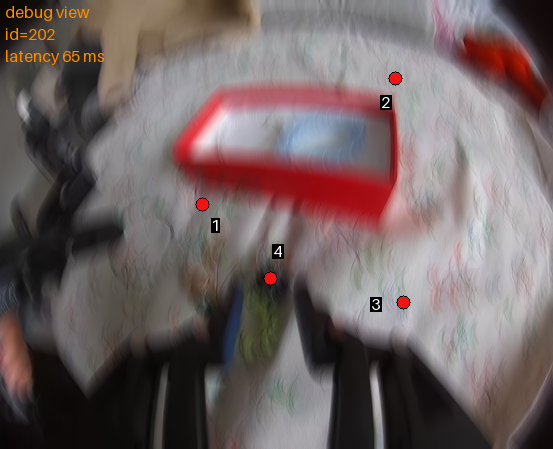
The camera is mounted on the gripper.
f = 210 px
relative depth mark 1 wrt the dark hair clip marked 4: 6 cm
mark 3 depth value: 12 cm
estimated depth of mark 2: 24 cm
